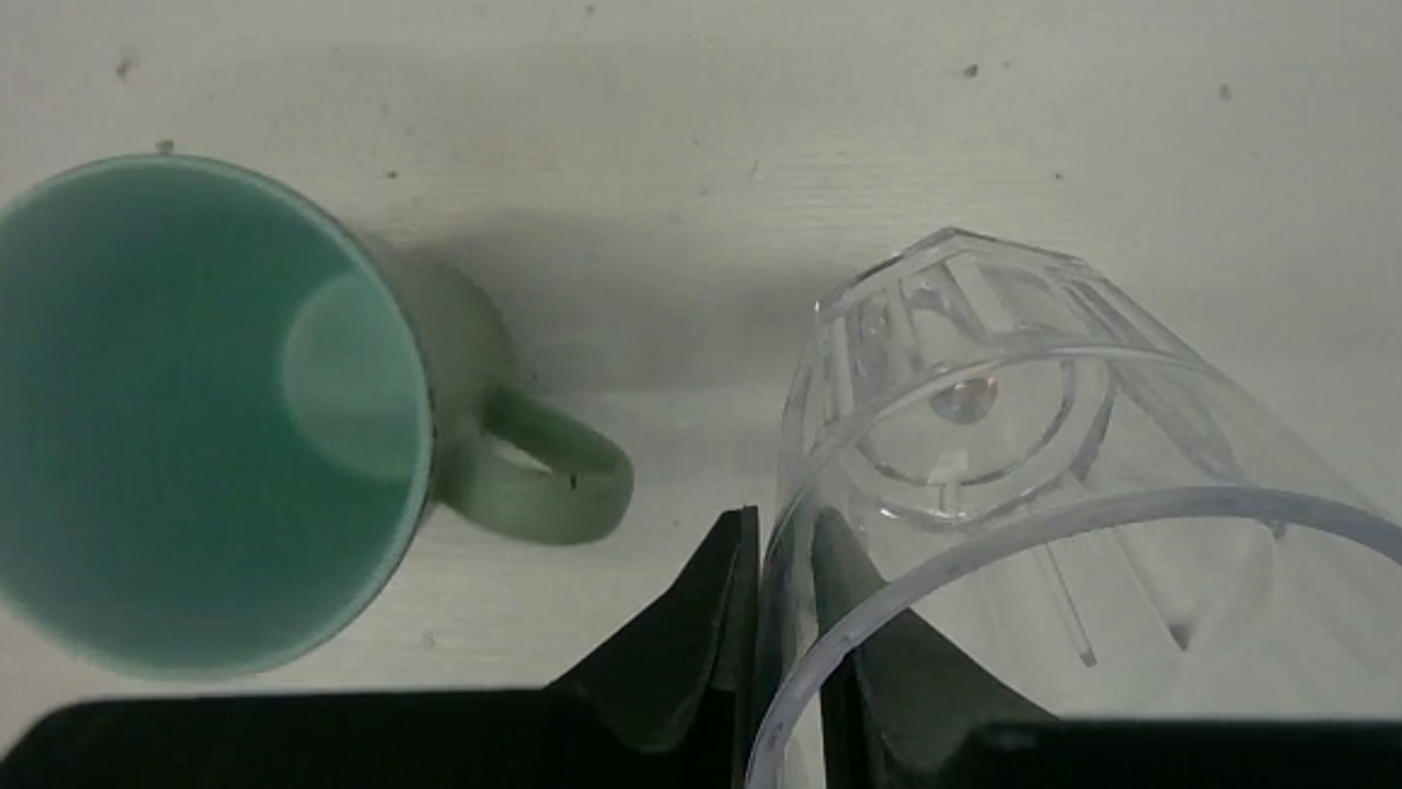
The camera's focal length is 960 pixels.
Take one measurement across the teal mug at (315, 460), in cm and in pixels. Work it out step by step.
Real size: about 9.0 cm
Edges: (315, 206), (315, 644)
Size in the image = 644 - 206 = 438 px
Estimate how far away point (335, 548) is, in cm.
23.8
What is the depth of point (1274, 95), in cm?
29.1
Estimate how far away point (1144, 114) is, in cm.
29.1
